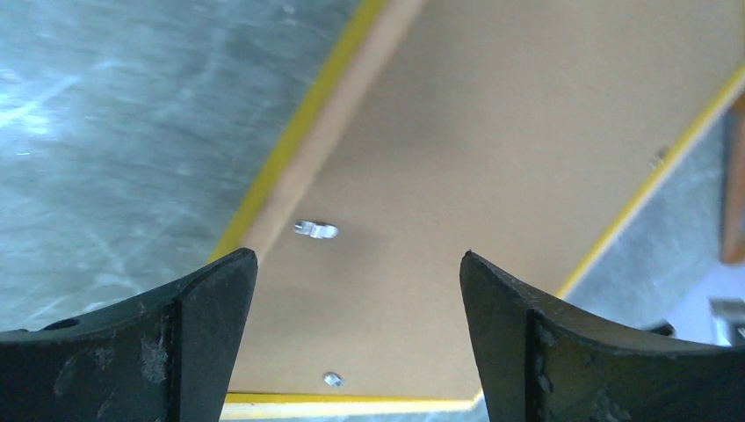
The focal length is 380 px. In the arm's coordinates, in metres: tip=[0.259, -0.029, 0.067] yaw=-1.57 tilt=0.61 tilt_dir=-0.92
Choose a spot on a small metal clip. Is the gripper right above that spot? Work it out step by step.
Small metal clip: at (319, 230)
Going straight down, the gripper lands at: (301, 192)
Error right in the picture ≈ 0.008 m
Error up in the picture ≈ -0.026 m
Picture right, in the arm's axes = (cos(yaw), sin(yaw)) = (cos(-1.57), sin(-1.57)) = (0.001, -1.000)
Picture up, in the arm's axes = (-sin(yaw), cos(yaw)) = (1.000, 0.001)
Move = error right × picture right + error up × picture up = 0.008 × (0.001, -1.000) + (-0.026) × (1.000, 0.001) = (-0.026, -0.008) m
Target = tip + move = (0.259, -0.029) + (-0.026, -0.008) = (0.233, -0.037) m
Length of the move = √((-0.026)² + (-0.008)²) = 0.027 m
Lined up (within 0.02 m)? 0.027 ≥ 0.02, so no
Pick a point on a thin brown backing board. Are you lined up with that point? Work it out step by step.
Thin brown backing board: at (534, 94)
Going straight down, the gripper lands at: (301, 192)
Error right in the picture ≈ 0.156 m
Error up in the picture ≈ 0.035 m
Picture right, in the arm's axes = (cos(yaw), sin(yaw)) = (cos(-1.57), sin(-1.57)) = (0.001, -1.000)
Picture up, in the arm's axes = (-sin(yaw), cos(yaw)) = (1.000, 0.001)
Move = error right × picture right + error up × picture up = 0.156 × (0.001, -1.000) + 0.035 × (1.000, 0.001) = (0.035, -0.156) m
Target = tip + move = (0.259, -0.029) + (0.035, -0.156) = (0.294, -0.185) m
Length of the move = √(0.035² + (-0.156)²) = 0.160 m
Lined up (within 0.02 m)? 0.160 ≥ 0.02, so no
